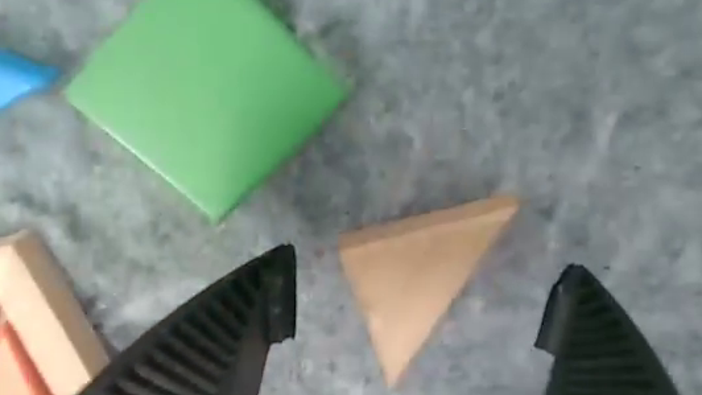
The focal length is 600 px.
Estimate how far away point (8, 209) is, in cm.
12.9
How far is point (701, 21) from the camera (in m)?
0.111
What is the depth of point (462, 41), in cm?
11.4
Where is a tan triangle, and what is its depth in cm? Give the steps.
Pixel: (420, 270)
Endpoints: (361, 228), (457, 294)
Span in pixels = sqrt((457 - 361)^2 + (294 - 228)^2) = 116 px
Actual span: about 2.4 cm
Distance = focal length * actual span / span in pixels = 600 * 2.4 / 116 = 12.4 cm
